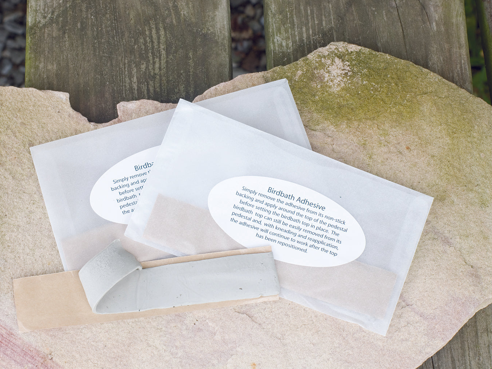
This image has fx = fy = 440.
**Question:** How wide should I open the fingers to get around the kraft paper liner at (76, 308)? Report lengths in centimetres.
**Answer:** Side to side, the width of the kraft paper liner at (76, 308) is about 3.3 cm.

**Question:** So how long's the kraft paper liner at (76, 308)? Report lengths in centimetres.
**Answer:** In the real world, the longest dimension of the kraft paper liner at (76, 308) is about 15.3 cm.

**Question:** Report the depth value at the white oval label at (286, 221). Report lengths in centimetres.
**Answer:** The camera depth at the white oval label at (286, 221) is 26.1 cm.

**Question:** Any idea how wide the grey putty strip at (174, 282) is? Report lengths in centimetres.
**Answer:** Measured across, the grey putty strip at (174, 282) comes to 2.4 cm.

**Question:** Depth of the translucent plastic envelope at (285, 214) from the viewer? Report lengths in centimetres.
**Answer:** The range from the camera to the translucent plastic envelope at (285, 214) is 26.1 cm.

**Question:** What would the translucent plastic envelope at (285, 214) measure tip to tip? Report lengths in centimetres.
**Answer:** Tip to tip, the translucent plastic envelope at (285, 214) measures about 15.9 cm.

